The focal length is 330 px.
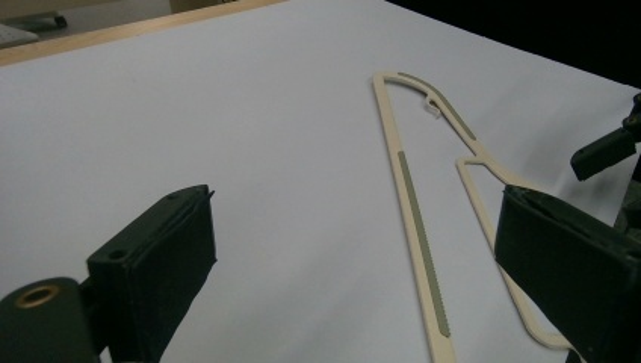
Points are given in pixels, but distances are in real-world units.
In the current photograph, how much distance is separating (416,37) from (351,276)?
1.288 ft

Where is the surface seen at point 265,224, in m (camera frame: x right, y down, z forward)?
(-0.037, 0.028, 0.216)

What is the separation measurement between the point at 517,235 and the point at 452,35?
0.476 metres

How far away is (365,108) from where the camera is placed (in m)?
0.324

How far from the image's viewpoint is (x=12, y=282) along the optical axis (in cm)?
17.5

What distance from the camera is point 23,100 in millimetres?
288

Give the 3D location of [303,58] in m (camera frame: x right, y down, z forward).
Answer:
(-0.021, -0.146, 0.389)

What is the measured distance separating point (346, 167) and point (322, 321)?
124 millimetres

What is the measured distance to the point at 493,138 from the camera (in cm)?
30.6

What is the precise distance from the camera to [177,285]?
0.075 metres

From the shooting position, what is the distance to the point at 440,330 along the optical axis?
0.174 meters

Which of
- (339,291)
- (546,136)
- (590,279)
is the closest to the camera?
(590,279)

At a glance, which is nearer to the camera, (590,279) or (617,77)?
(590,279)

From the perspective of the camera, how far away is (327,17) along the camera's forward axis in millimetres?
488

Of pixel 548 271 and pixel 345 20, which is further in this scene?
pixel 345 20

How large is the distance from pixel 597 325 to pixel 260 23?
1.576 feet

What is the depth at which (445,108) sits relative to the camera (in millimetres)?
325

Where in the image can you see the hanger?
(413, 218)
